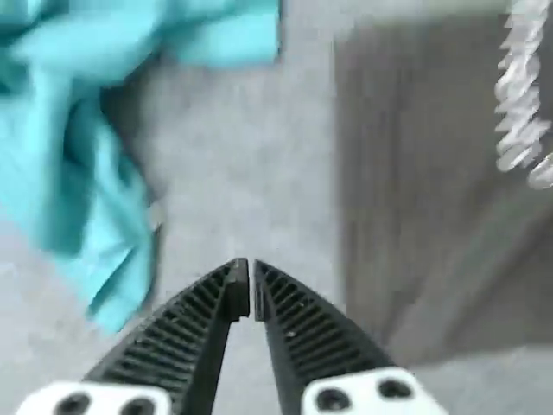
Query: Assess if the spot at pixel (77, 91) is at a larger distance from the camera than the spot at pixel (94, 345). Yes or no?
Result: no
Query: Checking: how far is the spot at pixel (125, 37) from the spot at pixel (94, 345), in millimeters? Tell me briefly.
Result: distance from the spot at pixel (125, 37) to the spot at pixel (94, 345) is roughly 177 millimeters
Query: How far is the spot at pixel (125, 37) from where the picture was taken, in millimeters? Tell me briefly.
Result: In this image, the depth of the spot at pixel (125, 37) is roughly 178 millimeters.
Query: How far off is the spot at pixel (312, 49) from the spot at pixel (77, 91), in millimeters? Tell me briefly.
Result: From the spot at pixel (77, 91) to the spot at pixel (312, 49) it is 117 millimeters.
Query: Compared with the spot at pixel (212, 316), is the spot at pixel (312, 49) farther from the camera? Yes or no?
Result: yes
